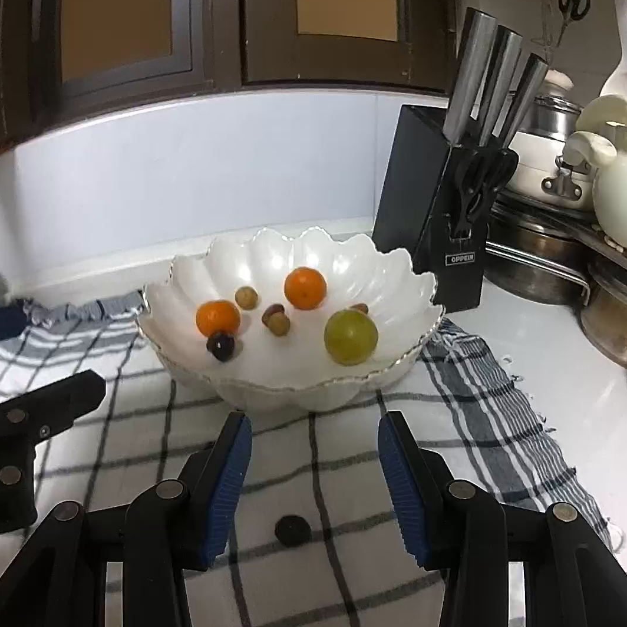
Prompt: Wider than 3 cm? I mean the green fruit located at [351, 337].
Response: Yep

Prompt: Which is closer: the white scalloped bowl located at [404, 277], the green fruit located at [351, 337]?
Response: The green fruit

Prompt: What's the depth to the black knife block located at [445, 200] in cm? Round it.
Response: 34 cm

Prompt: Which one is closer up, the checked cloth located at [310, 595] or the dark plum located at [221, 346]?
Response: The checked cloth

